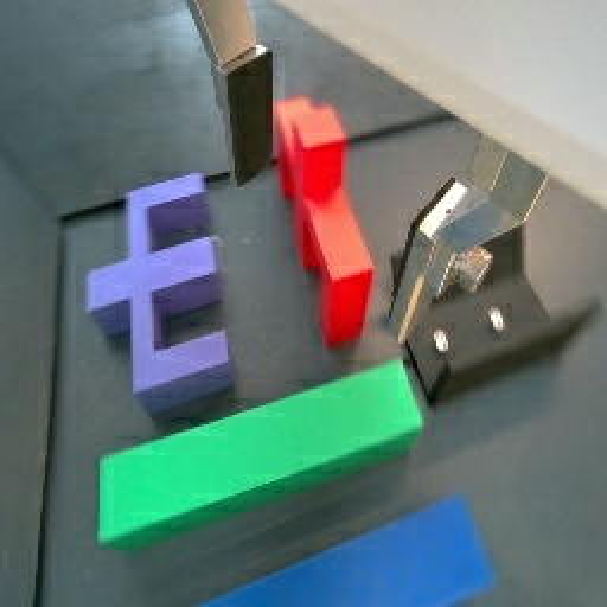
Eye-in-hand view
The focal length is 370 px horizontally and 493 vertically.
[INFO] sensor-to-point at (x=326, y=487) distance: 25.4 centimeters
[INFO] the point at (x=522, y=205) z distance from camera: 9.4 centimeters
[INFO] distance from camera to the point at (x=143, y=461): 22.7 centimeters
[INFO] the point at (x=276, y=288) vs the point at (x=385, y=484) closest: the point at (x=385, y=484)
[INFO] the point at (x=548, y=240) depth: 34.4 centimeters
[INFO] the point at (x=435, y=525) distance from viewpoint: 20.9 centimeters
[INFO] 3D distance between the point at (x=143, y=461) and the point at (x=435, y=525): 17.5 centimeters
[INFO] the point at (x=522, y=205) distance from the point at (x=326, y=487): 19.9 centimeters
